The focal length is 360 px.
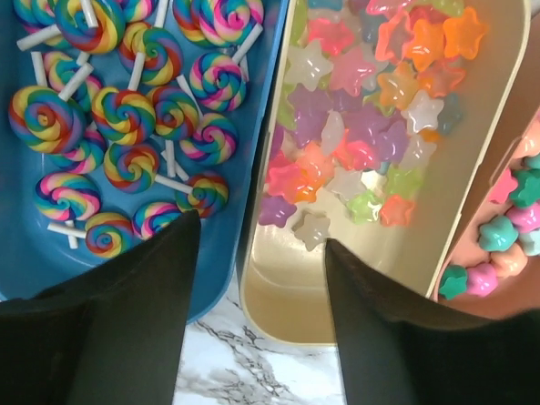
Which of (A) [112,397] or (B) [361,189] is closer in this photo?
(A) [112,397]

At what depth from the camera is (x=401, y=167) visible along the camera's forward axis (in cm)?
19.1

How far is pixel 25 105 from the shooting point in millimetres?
146

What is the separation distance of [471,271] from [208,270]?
0.169m

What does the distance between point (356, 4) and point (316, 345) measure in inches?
6.71

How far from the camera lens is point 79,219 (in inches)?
7.07

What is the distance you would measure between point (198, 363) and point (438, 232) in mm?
170

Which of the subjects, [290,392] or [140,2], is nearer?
[140,2]

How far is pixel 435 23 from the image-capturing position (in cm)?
15.7

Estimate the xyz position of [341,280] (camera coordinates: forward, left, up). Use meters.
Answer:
(0.111, -0.022, -0.024)

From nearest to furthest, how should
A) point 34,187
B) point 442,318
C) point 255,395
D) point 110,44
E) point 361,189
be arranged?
point 442,318, point 110,44, point 34,187, point 361,189, point 255,395

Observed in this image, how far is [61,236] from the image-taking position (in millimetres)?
181

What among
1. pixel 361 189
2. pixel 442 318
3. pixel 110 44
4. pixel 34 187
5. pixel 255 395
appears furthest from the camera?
pixel 255 395

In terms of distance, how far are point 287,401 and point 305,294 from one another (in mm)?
101

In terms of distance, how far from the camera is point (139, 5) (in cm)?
14.8

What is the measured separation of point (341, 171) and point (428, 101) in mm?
55

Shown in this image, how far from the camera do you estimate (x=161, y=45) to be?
0.154 metres

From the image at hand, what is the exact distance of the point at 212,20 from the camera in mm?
150

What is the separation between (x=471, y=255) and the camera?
22.9cm

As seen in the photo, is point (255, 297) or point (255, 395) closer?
point (255, 297)

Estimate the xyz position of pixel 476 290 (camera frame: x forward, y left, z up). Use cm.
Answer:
(23.0, -13.6, -5.8)

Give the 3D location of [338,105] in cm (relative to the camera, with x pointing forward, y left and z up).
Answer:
(17.0, -3.3, 4.7)

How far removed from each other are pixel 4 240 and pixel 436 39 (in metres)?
0.214
